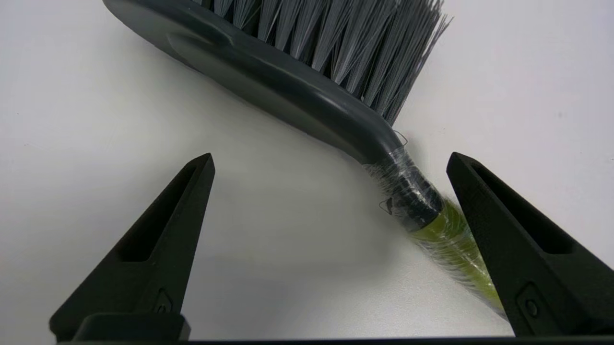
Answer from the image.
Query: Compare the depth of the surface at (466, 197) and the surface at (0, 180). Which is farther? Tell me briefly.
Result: The surface at (0, 180), it's more distant.
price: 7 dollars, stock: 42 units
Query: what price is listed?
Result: 7 dollars
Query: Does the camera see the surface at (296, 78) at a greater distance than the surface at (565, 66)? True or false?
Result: False
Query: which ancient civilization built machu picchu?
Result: machu picchu was built by the inca.
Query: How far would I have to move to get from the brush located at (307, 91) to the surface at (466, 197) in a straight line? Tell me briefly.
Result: Looks like 68 millimeters.
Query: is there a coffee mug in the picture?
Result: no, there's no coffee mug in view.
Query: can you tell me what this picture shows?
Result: a dark brush with a partly green handle wrapped in clear plastic lies on a pale surface, with two black gripper fingers in the foreground.
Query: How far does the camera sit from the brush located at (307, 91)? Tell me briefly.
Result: About 112 millimeters.
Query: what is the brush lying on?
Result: it's lying on a plain, pale surface.
